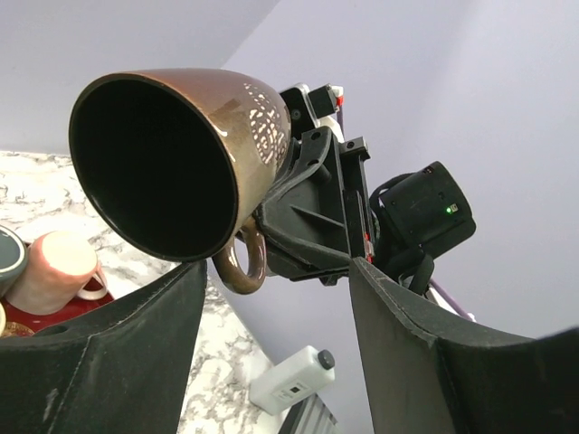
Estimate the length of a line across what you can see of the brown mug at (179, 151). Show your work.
Physical span ≈ 6.7 cm
Opposite edges: (179, 69), (179, 261)
Apparent span = 261 - 69 = 192 px
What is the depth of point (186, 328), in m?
0.120
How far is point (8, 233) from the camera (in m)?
0.424
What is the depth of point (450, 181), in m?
0.294
